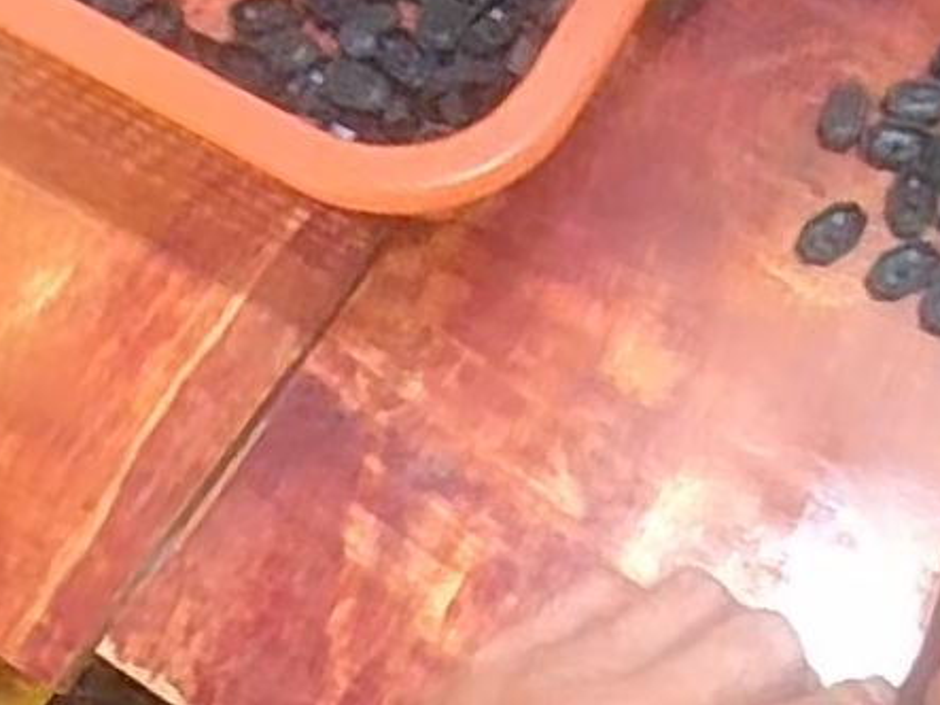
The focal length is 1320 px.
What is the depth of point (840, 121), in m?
0.410
